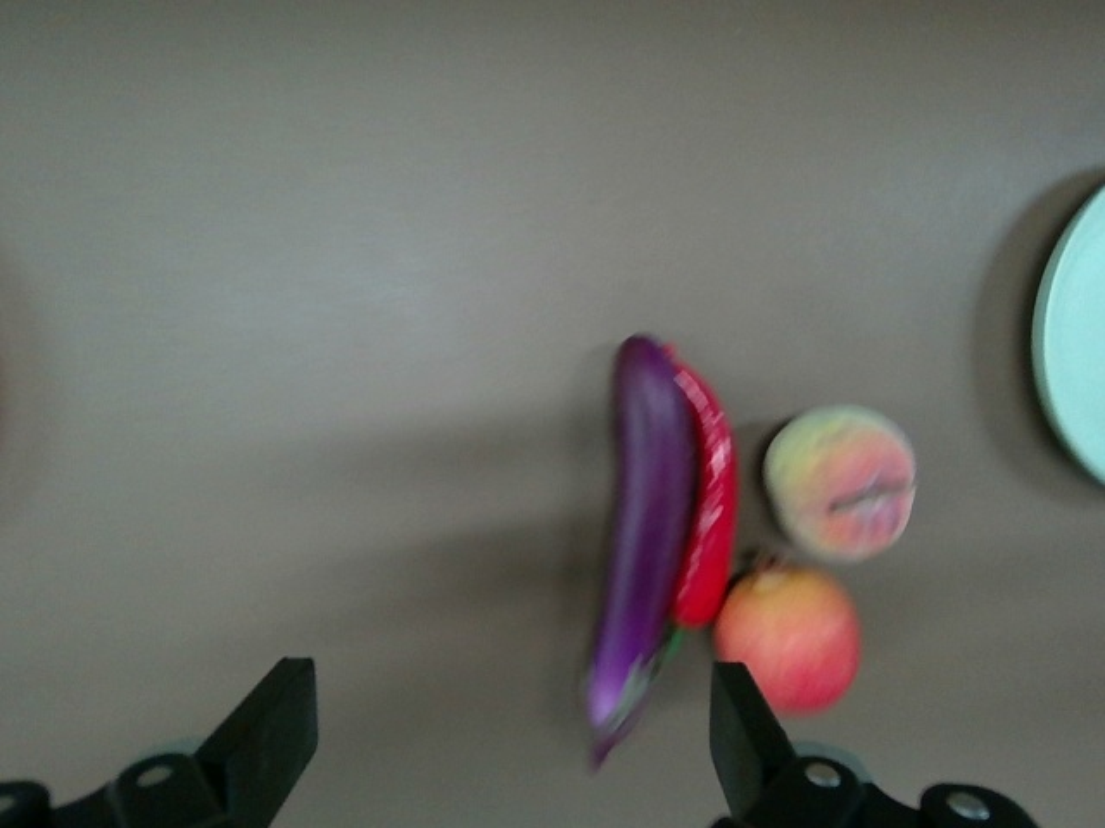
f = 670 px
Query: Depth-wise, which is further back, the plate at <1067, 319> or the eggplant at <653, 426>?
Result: the plate
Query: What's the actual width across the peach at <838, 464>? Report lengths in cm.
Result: 7.7 cm
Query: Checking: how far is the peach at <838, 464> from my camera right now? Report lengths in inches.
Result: 13.8 in
